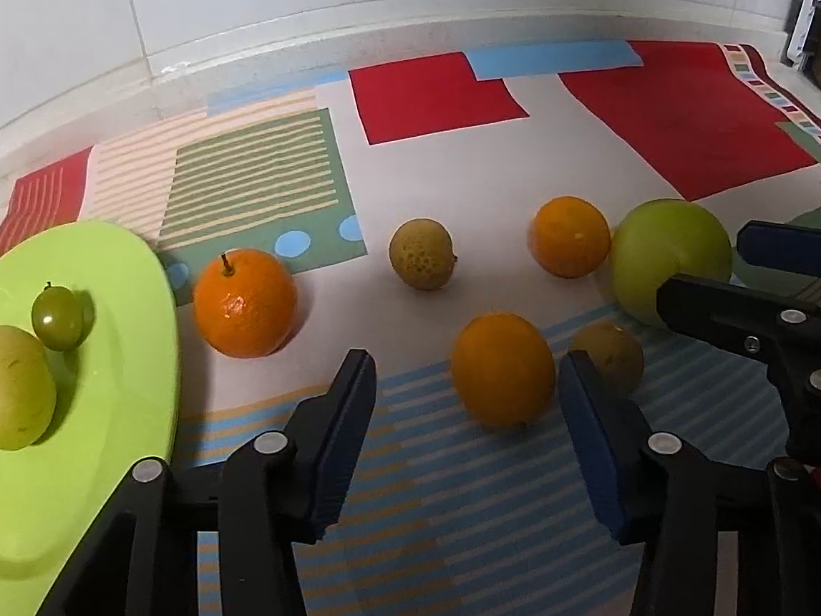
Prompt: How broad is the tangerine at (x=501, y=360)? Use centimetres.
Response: 3.1cm

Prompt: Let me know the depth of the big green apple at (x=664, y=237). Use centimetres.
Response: 14.2cm

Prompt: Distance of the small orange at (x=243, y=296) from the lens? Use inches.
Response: 5.3in

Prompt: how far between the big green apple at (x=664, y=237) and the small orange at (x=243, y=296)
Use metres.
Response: 0.146m

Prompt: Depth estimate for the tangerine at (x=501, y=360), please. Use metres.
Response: 0.126m

